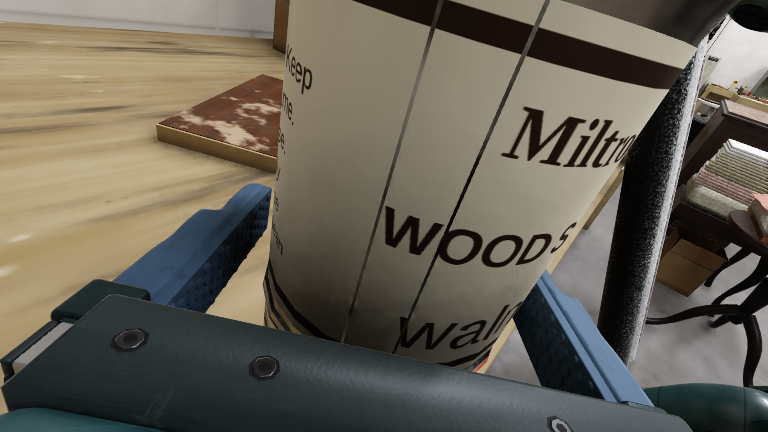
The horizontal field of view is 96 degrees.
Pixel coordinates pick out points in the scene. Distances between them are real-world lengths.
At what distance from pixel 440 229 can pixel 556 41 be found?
0.114ft

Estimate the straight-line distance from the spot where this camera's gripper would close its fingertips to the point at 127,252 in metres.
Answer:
0.21

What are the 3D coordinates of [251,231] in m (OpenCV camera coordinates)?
(-0.049, 0.006, 0.130)

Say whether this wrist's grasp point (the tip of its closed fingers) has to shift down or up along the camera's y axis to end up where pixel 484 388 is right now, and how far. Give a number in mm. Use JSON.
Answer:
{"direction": "down", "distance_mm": 22}

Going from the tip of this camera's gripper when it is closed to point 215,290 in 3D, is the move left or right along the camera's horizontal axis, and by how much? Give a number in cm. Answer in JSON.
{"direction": "left", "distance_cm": 5.5}

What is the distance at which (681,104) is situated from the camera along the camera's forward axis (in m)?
0.66

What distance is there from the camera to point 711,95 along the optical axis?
8061 millimetres

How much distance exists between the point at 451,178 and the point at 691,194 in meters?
2.34

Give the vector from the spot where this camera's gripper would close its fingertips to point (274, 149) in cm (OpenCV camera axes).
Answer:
(-12.1, -8.1, 22.5)

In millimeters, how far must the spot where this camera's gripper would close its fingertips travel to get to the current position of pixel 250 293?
139

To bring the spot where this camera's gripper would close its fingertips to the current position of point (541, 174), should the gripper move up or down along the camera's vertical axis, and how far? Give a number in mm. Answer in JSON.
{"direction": "up", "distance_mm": 17}

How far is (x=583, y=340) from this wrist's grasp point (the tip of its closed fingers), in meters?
0.08

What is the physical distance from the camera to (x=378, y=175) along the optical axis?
6.4cm

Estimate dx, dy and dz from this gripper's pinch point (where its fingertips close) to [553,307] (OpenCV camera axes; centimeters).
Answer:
(5.4, 2.1, -3.5)

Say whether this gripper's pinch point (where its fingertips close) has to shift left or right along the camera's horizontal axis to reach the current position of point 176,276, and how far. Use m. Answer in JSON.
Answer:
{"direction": "left", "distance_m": 0.054}

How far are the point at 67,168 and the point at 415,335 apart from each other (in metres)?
0.36

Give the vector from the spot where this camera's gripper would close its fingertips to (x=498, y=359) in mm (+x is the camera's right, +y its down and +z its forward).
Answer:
(434, 538, 1184)

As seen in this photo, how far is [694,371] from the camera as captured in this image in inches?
60.74

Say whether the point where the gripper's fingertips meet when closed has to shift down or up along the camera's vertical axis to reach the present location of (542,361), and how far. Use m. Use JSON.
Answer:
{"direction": "down", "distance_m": 0.038}

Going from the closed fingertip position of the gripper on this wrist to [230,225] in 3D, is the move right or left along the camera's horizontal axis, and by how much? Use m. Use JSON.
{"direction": "left", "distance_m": 0.052}
